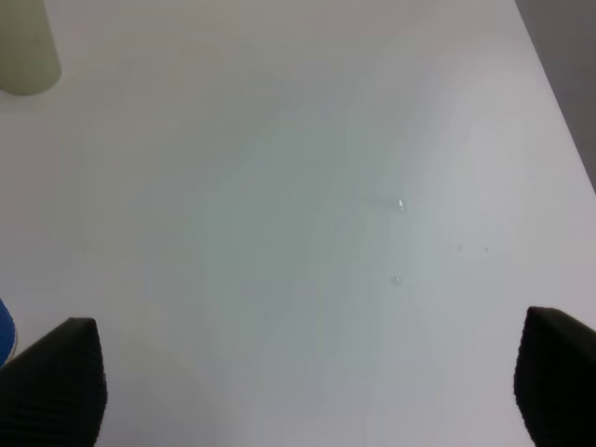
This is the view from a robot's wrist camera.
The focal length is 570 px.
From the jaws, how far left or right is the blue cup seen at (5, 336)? 6.5 inches to the left
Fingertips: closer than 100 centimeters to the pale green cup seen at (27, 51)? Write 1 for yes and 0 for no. 1
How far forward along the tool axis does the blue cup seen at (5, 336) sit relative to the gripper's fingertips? roughly 7.1 inches
